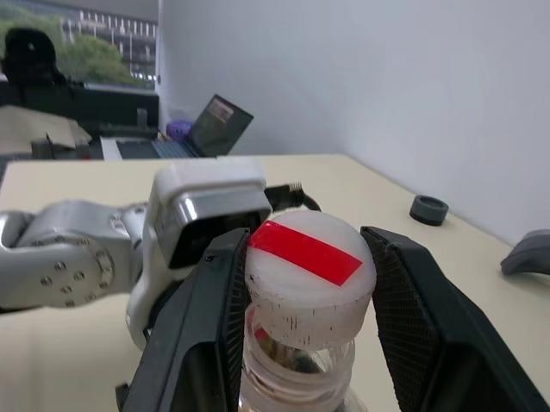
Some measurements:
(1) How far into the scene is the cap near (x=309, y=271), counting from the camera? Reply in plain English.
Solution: The cap near (x=309, y=271) sits 8.6 cm from the camera.
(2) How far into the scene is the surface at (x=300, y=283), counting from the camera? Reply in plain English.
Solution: The surface at (x=300, y=283) sits 8.3 cm from the camera.
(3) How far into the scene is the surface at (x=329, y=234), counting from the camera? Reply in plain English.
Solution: The surface at (x=329, y=234) sits 9.5 cm from the camera.
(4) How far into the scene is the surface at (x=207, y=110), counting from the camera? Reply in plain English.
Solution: The surface at (x=207, y=110) sits 131.7 cm from the camera.
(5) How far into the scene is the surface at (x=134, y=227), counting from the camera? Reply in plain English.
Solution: The surface at (x=134, y=227) sits 21.1 cm from the camera.
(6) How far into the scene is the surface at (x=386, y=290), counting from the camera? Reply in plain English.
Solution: The surface at (x=386, y=290) sits 8.2 cm from the camera.
